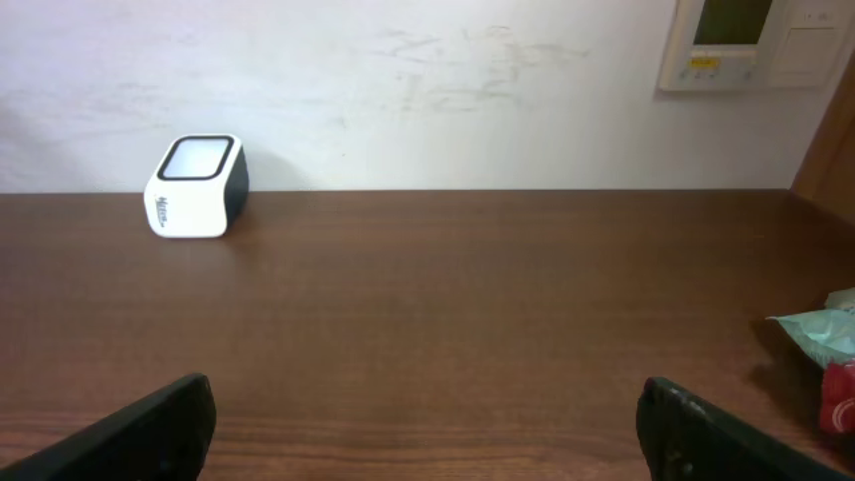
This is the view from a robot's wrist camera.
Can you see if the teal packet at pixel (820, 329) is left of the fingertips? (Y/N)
N.
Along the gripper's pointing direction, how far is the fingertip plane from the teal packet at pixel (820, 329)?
About 191 millimeters.
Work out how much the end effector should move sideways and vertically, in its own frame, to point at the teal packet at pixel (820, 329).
Right 292 millimeters, down 121 millimeters.
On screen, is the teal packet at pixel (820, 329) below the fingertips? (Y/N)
N.
